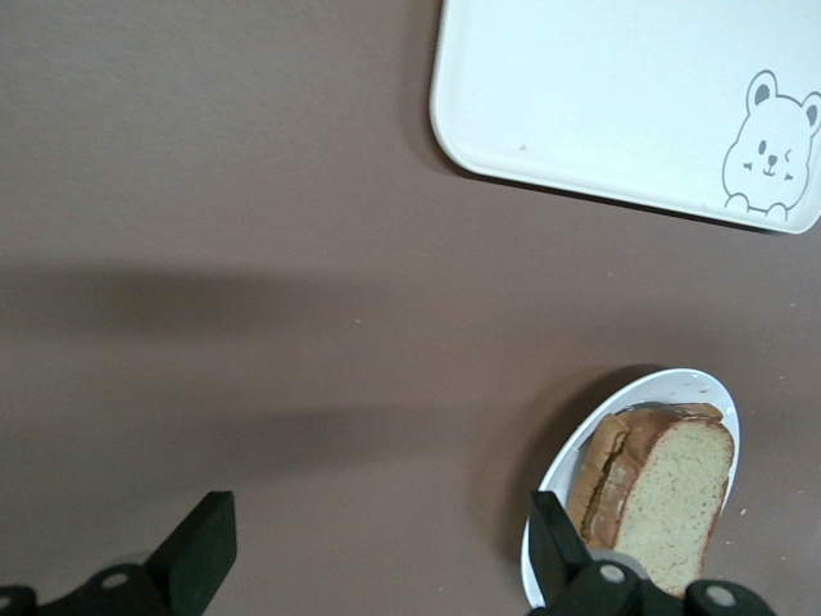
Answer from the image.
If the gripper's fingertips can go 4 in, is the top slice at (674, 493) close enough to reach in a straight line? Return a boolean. false
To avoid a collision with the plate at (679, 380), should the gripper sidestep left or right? left
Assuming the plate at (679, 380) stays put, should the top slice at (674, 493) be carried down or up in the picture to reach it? up
